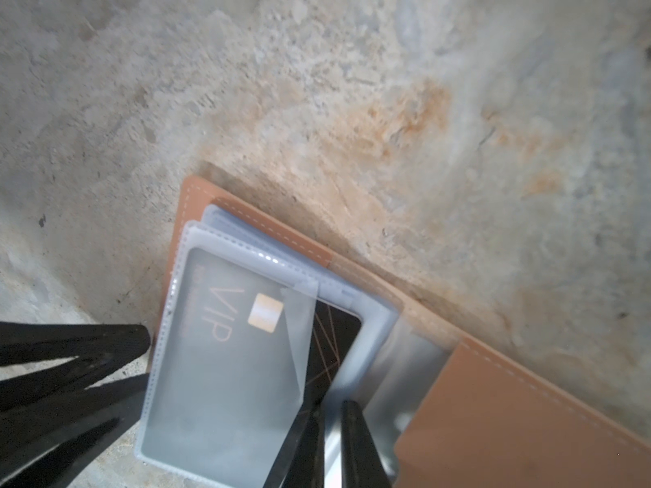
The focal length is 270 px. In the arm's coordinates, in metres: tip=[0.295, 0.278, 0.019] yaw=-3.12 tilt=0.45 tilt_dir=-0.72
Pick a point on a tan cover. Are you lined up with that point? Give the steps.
Tan cover: pixel (497, 429)
Where the gripper would land: (343, 401)
Gap right in the image ≈ 0.050 m
Gap up in the image ≈ 0.005 m (measured parallel to the ground, though from here the point appears below the landing spot)
Image right, in the arm's axes = (cos(yaw), sin(yaw)) = (cos(-3.12), sin(-3.12)) = (-1.000, -0.022)
Image up, in the arm's axes = (-sin(yaw), cos(yaw)) = (0.022, -1.000)
Move = gap right × image right + gap up × image up = 0.050 × (-1.000, -0.022) + 0.005 × (0.022, -1.000) = (-0.050, -0.006) m
Target = tip + move = (0.295, 0.278) + (-0.050, -0.006) = (0.245, 0.272) m
Length of the move = √((-0.050)² + (-0.006)²) = 0.050 m
Lined up (within 0.02 m)? 0.050 ≥ 0.02, so no
